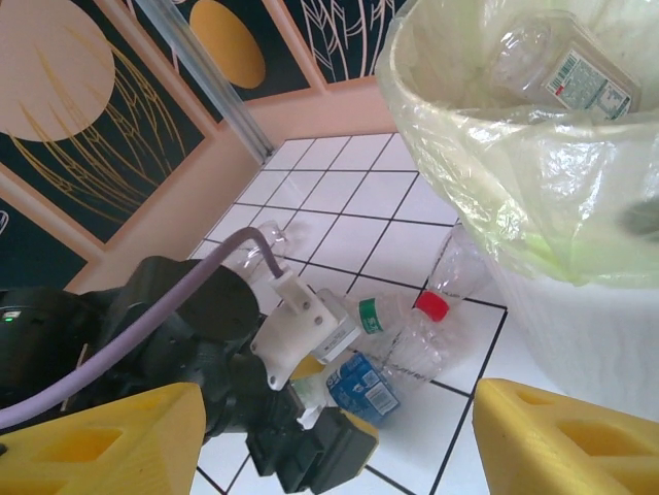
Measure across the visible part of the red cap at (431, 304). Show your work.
True size ≈ 3.2 cm
Edges: (420, 295), (445, 315)
Size in the image = √((445 − 420)² + (315 − 295)²) = 32 px
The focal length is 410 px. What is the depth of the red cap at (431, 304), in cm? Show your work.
Distance from the camera = focal length × true size ÷ size in the image = 410 × 3.2 ÷ 32 = 41.0 cm
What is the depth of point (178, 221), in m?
0.86
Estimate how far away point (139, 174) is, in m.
0.80
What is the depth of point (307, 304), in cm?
30.1
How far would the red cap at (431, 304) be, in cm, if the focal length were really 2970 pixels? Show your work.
Distance from the camera = focal length × true size ÷ size in the image = 2970 × 3.2 ÷ 32 = 297.0 cm
